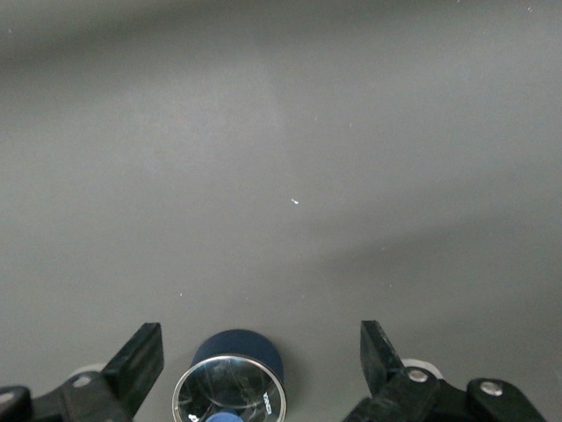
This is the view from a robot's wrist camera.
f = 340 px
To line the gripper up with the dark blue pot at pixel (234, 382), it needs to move 2.6 inches to the left.
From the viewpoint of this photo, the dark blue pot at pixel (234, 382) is 20.6 inches away.
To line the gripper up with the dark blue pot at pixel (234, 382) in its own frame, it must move 9.0 inches down.
